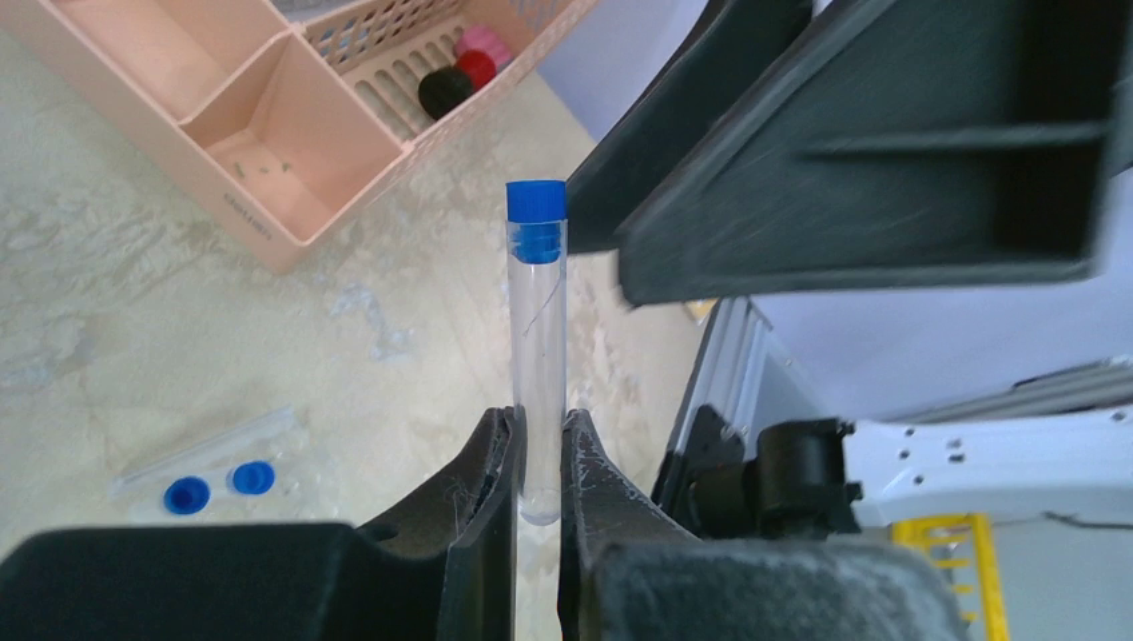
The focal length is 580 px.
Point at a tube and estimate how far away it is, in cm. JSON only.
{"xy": [537, 334], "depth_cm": 12.4}
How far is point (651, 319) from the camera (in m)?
0.58
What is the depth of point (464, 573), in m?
0.07
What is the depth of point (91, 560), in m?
0.03
